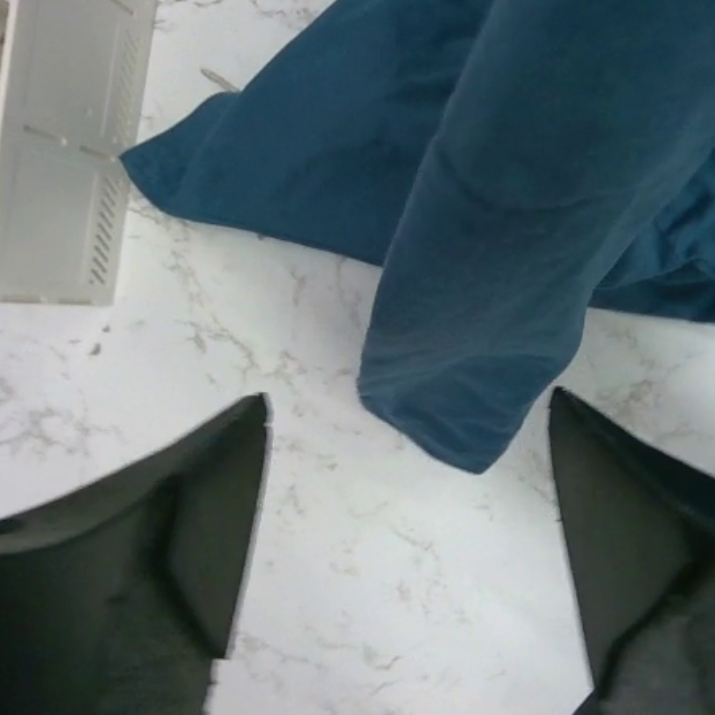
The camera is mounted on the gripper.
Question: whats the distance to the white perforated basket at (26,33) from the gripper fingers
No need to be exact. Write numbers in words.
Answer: twenty-seven centimetres

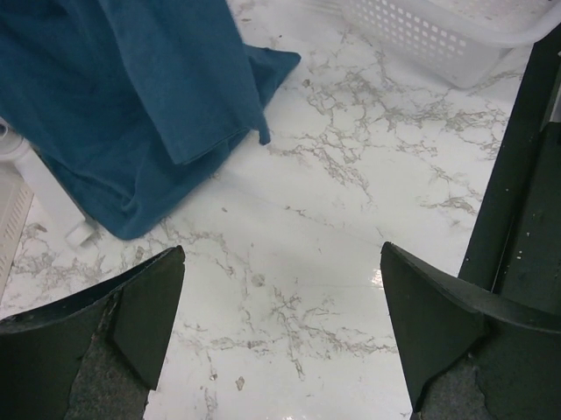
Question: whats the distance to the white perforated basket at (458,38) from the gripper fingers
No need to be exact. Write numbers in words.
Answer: twenty-nine centimetres

